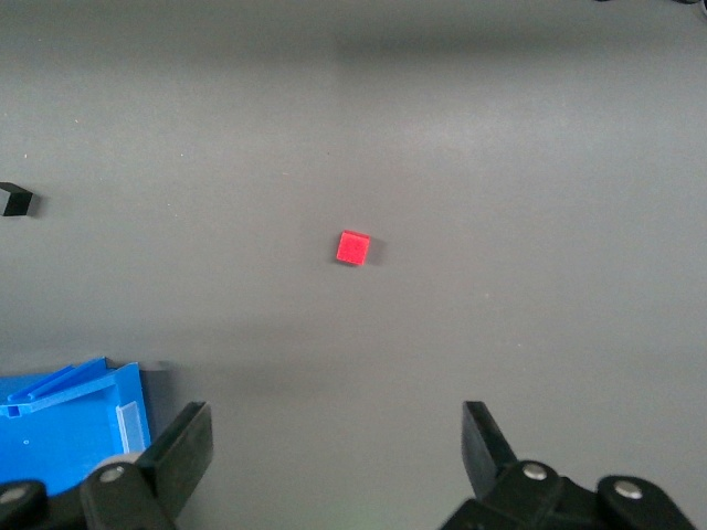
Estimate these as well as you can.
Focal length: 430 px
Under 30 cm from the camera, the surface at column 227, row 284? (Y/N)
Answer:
N.
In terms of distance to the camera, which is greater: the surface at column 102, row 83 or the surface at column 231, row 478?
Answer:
The surface at column 231, row 478.
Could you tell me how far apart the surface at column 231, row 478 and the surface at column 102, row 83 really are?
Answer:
58.9 cm.
